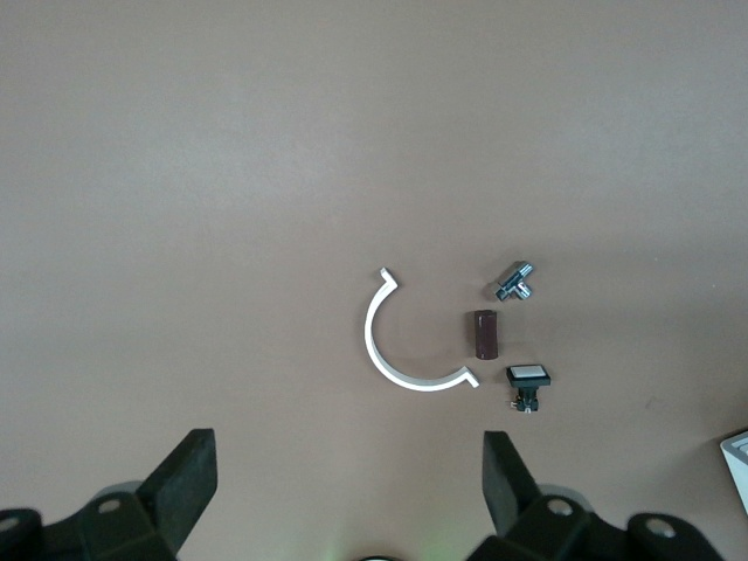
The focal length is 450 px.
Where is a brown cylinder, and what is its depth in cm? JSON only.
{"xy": [486, 330], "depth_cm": 58.4}
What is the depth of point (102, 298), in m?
0.62
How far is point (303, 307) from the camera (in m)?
0.61
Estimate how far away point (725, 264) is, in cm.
58.2
